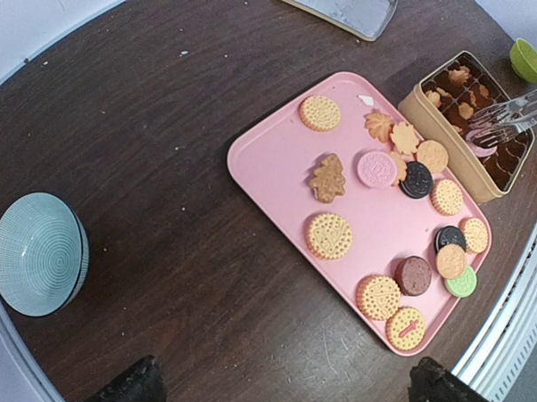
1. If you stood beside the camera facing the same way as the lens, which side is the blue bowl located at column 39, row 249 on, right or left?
Left.
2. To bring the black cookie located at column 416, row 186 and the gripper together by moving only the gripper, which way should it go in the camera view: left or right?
Right.
